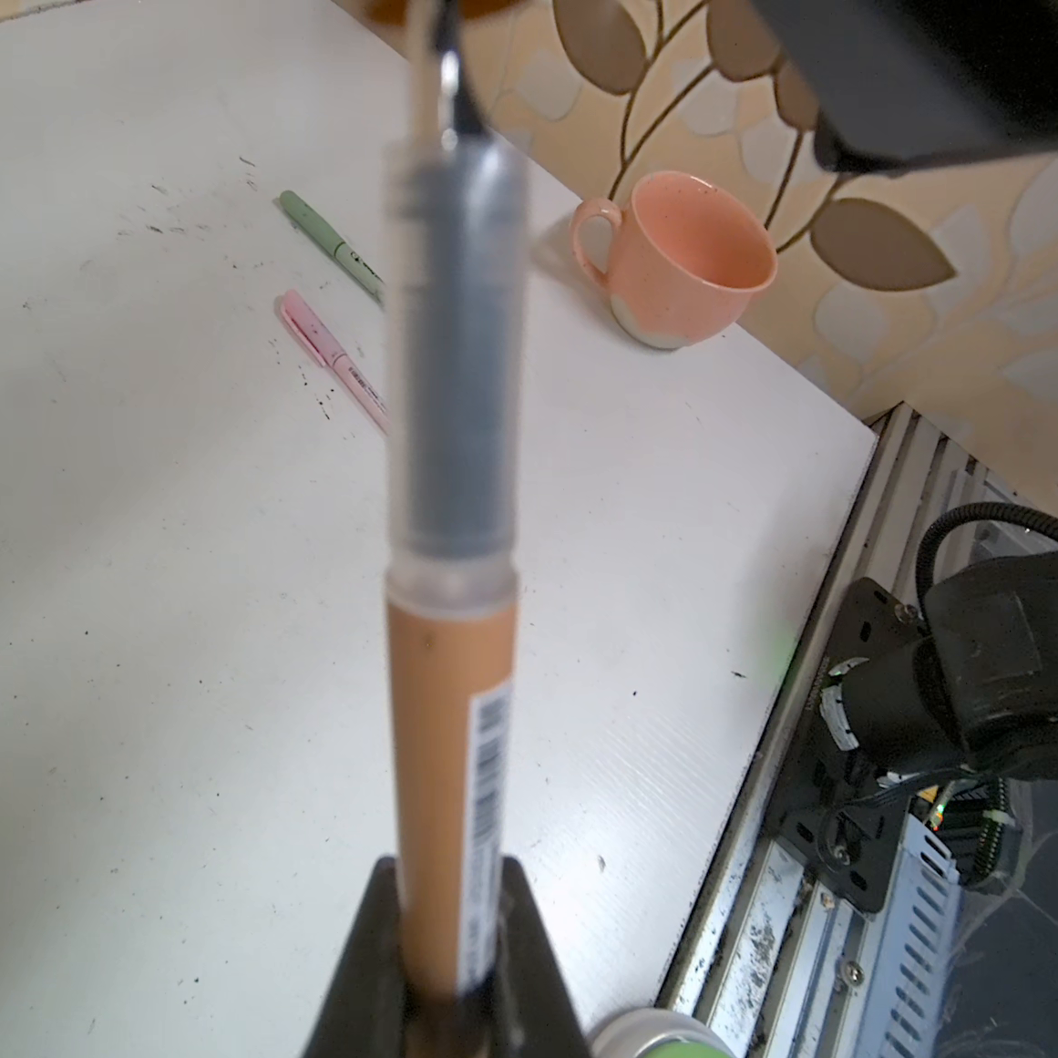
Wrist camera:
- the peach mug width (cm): 12
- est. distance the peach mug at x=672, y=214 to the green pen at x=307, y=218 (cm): 27
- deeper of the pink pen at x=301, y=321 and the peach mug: peach mug
